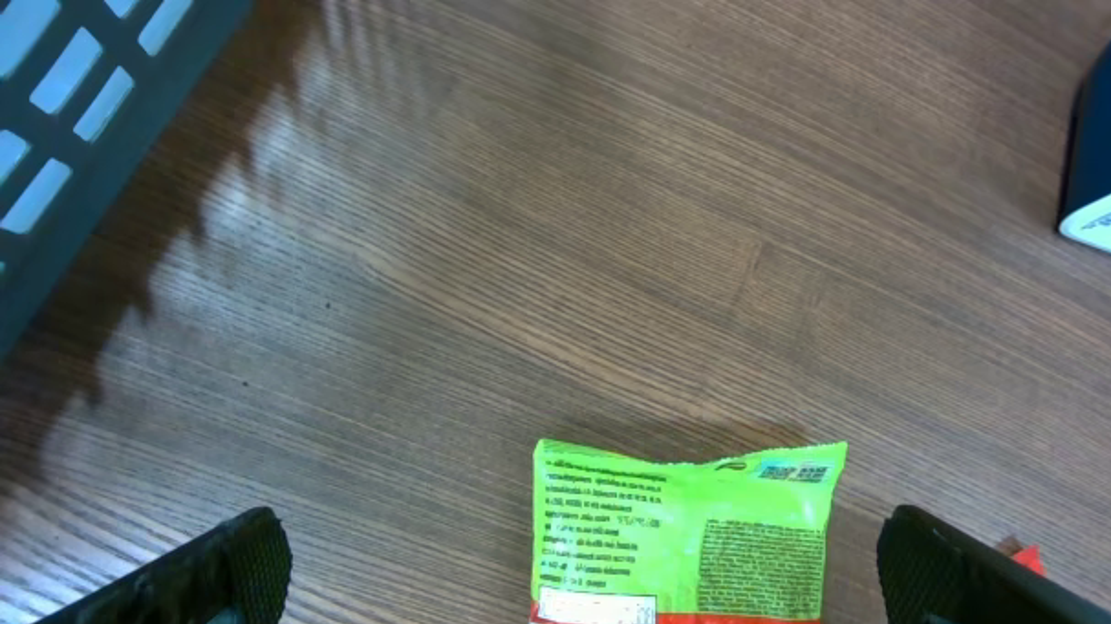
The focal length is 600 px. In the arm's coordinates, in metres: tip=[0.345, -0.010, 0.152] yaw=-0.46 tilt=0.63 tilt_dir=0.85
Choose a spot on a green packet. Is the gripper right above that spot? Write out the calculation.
Green packet: pixel (681, 546)
Going straight down, the gripper lands at: (517, 464)
Gap right in the picture ≈ 0.067 m
Gap up in the picture ≈ -0.032 m
Picture right, in the arm's axes = (cos(yaw), sin(yaw)) = (cos(-0.46), sin(-0.46)) = (0.896, -0.444)
Picture up, in the arm's axes = (-sin(yaw), cos(yaw)) = (0.444, 0.896)
Move = gap right * picture right + gap up * picture up = 0.067 * (0.896, -0.444) + (-0.032) * (0.444, 0.896) = (0.046, -0.058) m
Goal = tip + move = (0.345, -0.010) + (0.046, -0.058) = (0.391, -0.068) m
Distance to move = sqrt(0.046^2 + (-0.058)^2) = 0.074 m
Lined up (within 0.02 m)? 0.074 >= 0.02, so no
